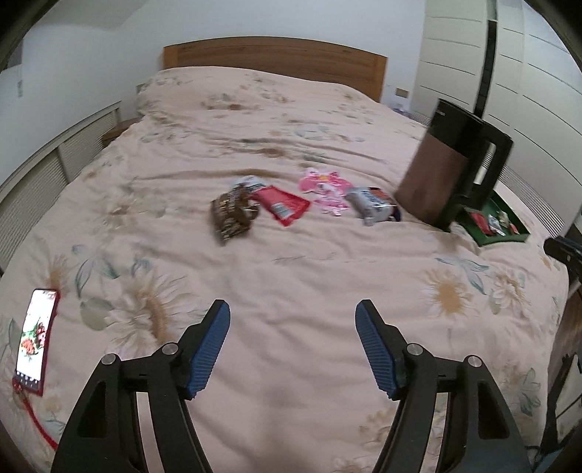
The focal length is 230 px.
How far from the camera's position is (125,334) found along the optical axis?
0.176 metres

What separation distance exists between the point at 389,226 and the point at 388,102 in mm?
2151

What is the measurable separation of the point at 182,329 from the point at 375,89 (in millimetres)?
2198

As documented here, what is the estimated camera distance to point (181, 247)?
268 mm

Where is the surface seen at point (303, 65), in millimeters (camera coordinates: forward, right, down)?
(1414, 97, -1354)

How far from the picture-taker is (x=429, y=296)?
237 mm

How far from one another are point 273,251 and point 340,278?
89 millimetres

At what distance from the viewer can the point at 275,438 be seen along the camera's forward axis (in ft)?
0.418

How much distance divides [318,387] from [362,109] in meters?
1.428

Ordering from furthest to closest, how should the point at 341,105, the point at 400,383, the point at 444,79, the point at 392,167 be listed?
1. the point at 444,79
2. the point at 341,105
3. the point at 392,167
4. the point at 400,383

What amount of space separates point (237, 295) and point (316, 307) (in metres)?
0.084

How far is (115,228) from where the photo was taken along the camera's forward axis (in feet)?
0.902

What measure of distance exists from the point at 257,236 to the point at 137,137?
66.7cm

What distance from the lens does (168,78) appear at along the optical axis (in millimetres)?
844

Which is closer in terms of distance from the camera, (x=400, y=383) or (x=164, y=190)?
(x=400, y=383)

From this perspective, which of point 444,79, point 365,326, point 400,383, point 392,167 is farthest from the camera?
point 444,79

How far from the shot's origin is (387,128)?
904mm

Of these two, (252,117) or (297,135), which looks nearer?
(297,135)

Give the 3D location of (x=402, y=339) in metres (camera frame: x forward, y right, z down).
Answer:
(0.075, 0.044, 0.040)

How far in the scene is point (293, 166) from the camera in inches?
17.82

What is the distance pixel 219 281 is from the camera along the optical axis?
0.792ft

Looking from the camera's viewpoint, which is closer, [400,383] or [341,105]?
[400,383]

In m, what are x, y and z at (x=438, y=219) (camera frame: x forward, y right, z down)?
(0.364, 0.280, -0.035)
